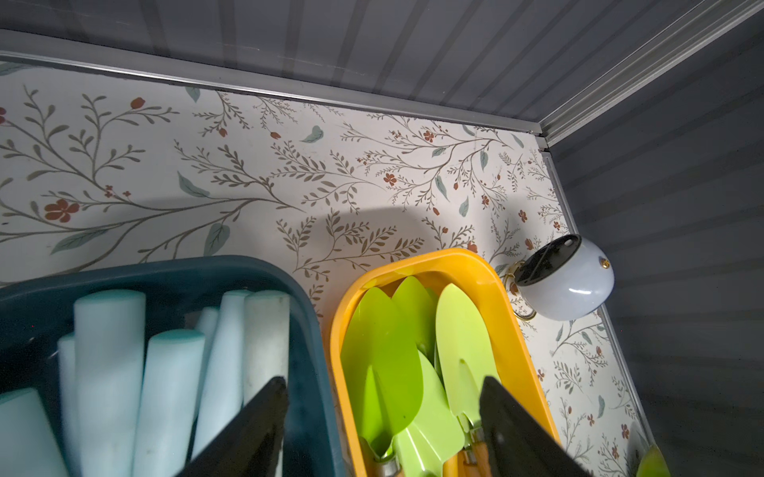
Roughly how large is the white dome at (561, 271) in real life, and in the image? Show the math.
Actual size ≈ 8.0 cm
Edges: (545, 245), (587, 313)
Size in pixels = √((587 − 545)² + (313 − 245)²) = 80 px
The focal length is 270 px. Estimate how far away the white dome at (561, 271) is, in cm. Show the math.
Depth = focal length × actual size / size in pixels = 270 × 8.0 / 80 = 27.0 cm
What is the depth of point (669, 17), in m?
0.342
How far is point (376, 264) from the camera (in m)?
0.266
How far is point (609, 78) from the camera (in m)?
0.421
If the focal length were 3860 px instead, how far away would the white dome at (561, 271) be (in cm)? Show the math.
Depth = focal length × actual size / size in pixels = 3860 × 8.0 / 80 = 386.0 cm
